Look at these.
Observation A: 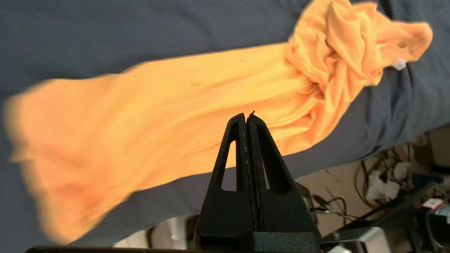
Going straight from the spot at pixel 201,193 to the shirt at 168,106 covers 124 mm.
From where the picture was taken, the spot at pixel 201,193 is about 297 mm away.
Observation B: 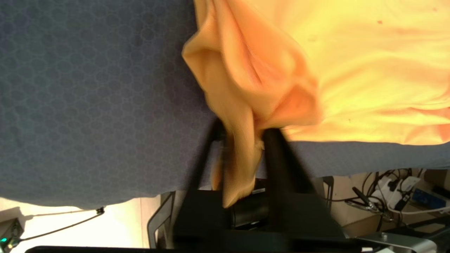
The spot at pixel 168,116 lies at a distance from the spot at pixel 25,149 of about 93 mm.
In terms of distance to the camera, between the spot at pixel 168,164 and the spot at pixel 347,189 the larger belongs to the spot at pixel 347,189.
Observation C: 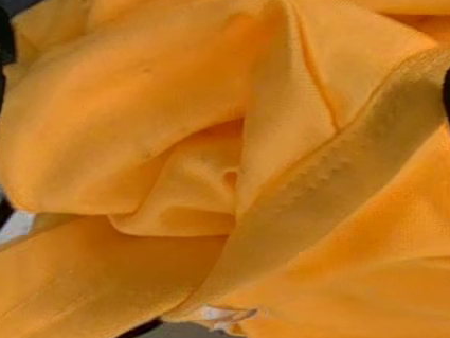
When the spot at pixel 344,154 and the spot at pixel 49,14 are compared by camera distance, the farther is the spot at pixel 49,14.
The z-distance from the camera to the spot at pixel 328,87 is 117 mm.
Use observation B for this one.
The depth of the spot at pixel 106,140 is 156 mm.
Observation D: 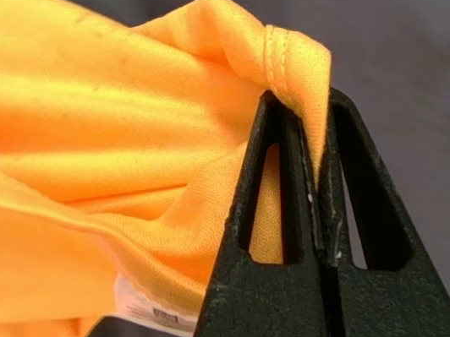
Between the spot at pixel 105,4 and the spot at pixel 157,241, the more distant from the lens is the spot at pixel 105,4.
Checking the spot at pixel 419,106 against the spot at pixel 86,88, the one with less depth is the spot at pixel 86,88.
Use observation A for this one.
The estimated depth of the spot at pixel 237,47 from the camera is 309 mm.
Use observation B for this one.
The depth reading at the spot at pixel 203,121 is 173 mm.
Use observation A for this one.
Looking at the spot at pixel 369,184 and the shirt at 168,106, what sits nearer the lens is the shirt at 168,106.
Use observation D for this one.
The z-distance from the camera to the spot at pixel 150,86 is 187 mm.
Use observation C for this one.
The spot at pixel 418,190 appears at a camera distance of 133 mm.
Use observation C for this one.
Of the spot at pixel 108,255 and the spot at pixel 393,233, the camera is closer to the spot at pixel 393,233.
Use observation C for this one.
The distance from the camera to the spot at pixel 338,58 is 117 mm.
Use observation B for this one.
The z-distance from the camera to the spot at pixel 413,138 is 259 mm.
